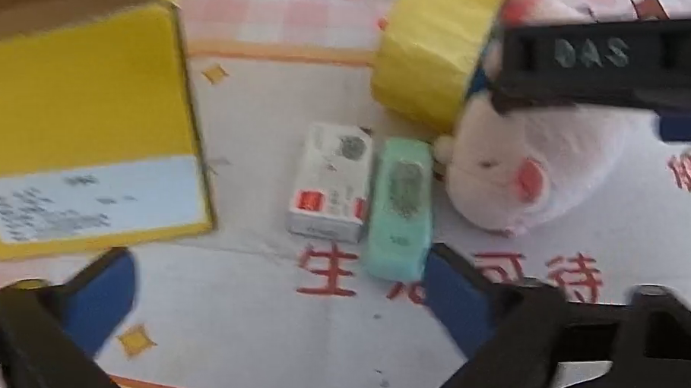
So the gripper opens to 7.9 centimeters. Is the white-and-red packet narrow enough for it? yes
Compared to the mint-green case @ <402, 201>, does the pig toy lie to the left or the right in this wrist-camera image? right
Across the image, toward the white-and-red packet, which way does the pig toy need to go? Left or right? left
